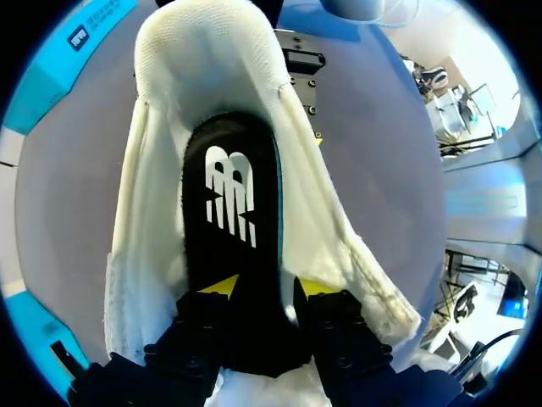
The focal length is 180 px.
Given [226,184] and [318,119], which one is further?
[318,119]

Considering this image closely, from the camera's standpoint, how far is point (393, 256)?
0.161 m

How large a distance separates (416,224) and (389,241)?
0.185ft

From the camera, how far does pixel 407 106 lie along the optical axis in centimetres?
17.9

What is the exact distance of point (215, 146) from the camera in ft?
0.321

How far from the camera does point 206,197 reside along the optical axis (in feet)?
0.329

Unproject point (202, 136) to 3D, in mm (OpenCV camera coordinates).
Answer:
(-40, -43, 97)

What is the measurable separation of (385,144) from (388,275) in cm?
14.9

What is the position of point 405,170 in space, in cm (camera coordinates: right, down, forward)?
(16.4, -4.6, 16.8)

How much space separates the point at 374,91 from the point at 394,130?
57mm

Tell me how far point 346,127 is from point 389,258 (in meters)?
0.147

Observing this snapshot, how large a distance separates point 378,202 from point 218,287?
6.43 inches

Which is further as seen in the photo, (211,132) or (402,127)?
(402,127)

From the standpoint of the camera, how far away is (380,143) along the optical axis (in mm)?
163

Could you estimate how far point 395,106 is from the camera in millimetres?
173

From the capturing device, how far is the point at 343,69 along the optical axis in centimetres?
16.2

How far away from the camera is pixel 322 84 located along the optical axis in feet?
0.511

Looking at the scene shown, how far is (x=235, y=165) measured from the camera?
0.327 ft

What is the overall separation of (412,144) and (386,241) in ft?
0.455

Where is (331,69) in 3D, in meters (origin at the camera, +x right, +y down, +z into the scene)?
(0.075, -0.168, 0.159)

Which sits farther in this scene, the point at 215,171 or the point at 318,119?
the point at 318,119
